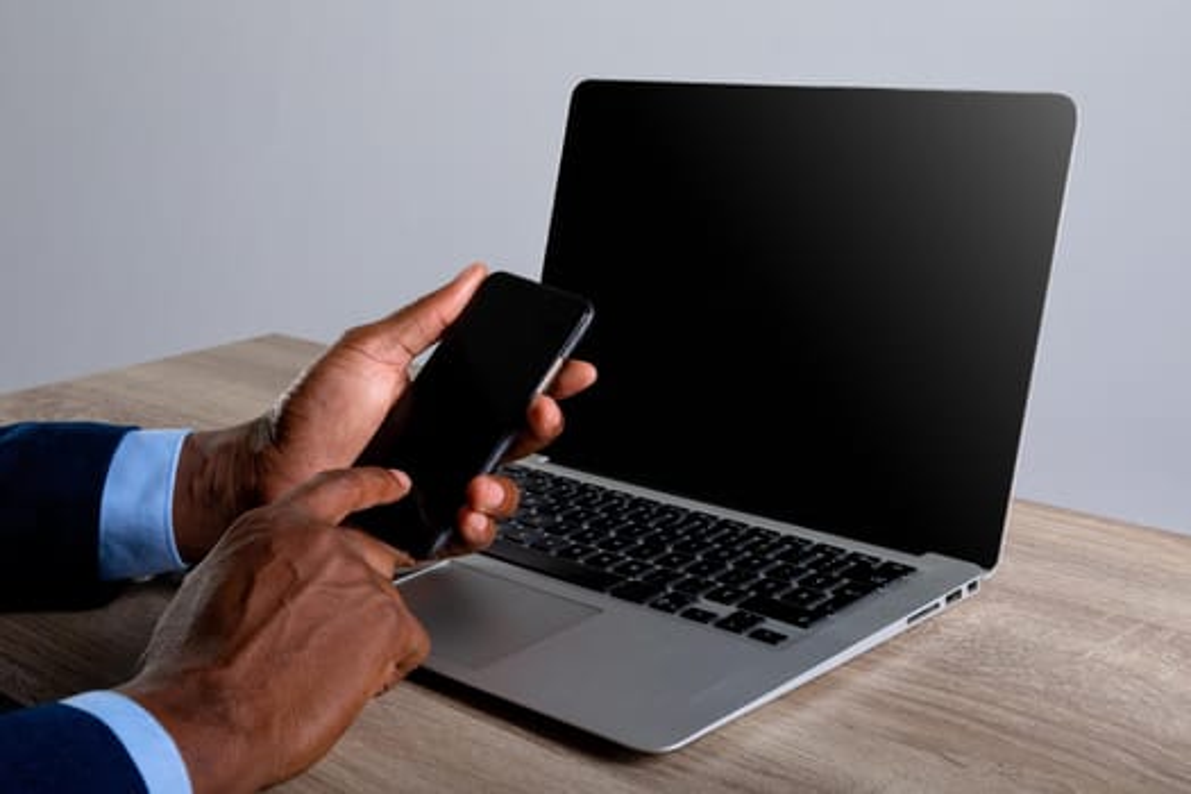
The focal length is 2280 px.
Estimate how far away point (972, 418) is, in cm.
105.0
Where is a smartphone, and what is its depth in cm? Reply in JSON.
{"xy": [470, 404], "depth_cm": 102.4}
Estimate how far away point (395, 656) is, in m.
0.89
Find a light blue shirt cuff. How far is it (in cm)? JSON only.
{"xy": [141, 507], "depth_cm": 105.1}
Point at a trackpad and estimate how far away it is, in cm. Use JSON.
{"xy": [484, 613], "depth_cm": 99.1}
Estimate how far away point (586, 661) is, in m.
0.94
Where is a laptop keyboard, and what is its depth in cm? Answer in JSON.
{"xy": [683, 556], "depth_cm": 103.2}
